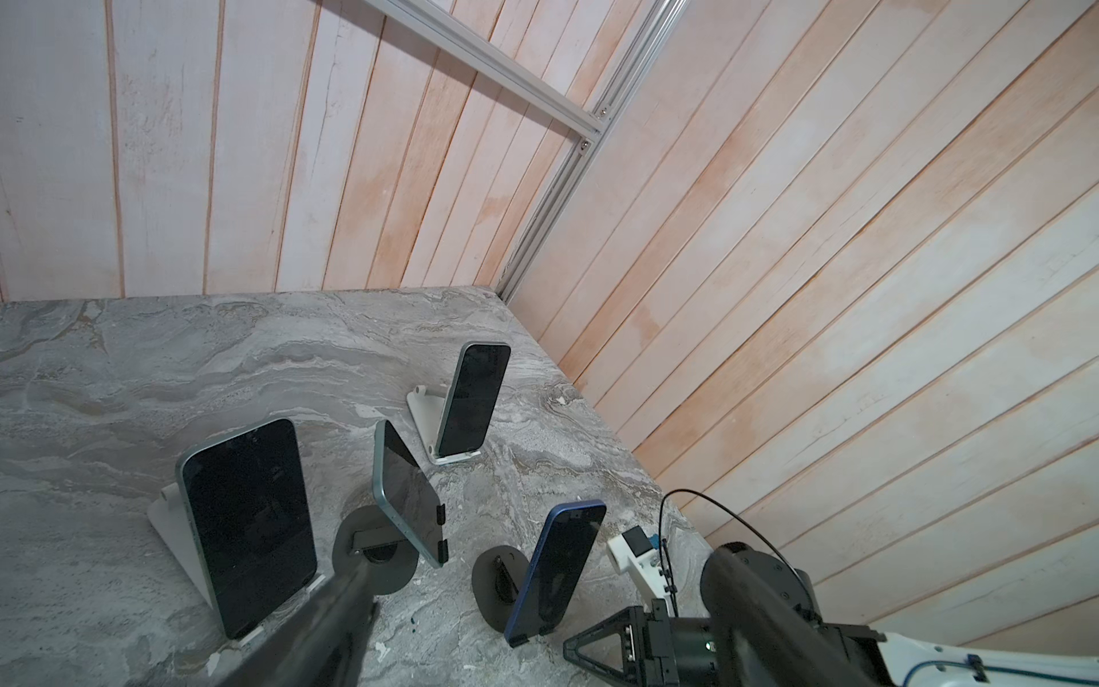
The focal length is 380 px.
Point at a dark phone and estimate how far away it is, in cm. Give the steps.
Location: (482, 361)
Endpoints: (454, 454), (489, 342)
Apparent span = √((489 − 454)² + (454 − 342)²) = 117 px
Actual span ≈ 14.6 cm
Distance = focal length × actual span ÷ apparent span = 380 × 14.6 ÷ 117 = 47.4 cm
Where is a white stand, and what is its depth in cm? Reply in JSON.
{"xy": [425, 404], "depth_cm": 53.5}
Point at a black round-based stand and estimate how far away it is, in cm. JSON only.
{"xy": [501, 564], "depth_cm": 44.4}
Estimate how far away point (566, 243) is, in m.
0.836
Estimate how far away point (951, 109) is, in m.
0.491
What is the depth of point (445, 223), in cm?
67.8
